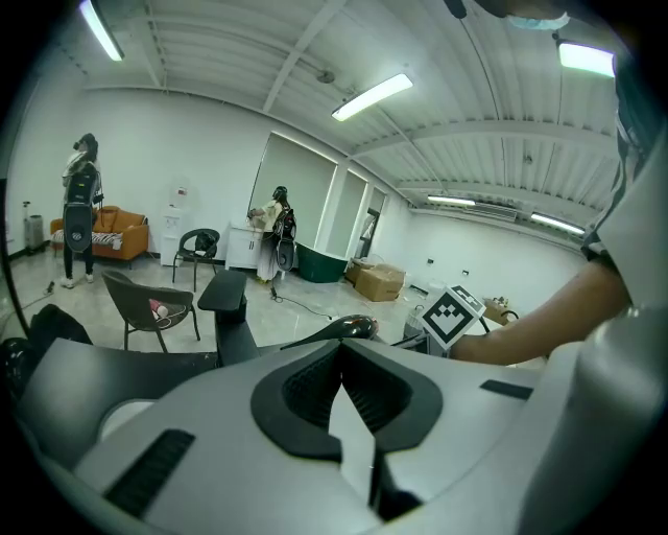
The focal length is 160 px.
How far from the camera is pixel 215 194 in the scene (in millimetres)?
2043

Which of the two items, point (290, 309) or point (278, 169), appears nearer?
point (290, 309)

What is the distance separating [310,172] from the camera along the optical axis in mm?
2905

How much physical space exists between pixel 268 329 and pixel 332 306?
1.033 meters

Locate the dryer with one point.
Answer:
(339, 328)

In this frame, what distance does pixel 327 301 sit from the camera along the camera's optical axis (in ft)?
7.737

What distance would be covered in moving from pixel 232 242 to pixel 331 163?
2566mm

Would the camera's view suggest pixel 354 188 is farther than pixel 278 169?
Yes

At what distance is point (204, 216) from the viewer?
2.031 metres

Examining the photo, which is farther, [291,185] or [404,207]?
[404,207]

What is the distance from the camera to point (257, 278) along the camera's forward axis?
236.4cm

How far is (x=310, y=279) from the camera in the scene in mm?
2968

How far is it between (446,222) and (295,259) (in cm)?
431.9

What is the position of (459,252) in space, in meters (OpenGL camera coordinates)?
(3.420, 0.362, -3.771)

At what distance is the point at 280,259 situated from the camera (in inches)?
83.42

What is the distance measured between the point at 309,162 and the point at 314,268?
2.122 m

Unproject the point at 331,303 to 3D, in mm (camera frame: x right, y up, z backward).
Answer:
(-95, -578, -2332)

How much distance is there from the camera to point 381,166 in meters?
3.366
